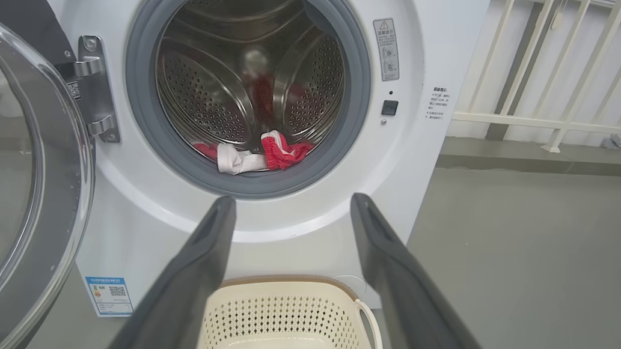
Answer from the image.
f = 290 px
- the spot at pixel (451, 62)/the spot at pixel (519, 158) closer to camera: the spot at pixel (451, 62)
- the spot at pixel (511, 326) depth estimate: 70.0 cm
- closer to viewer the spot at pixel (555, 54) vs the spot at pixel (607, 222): the spot at pixel (607, 222)
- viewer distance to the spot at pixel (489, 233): 103.9 cm
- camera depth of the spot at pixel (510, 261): 91.7 cm
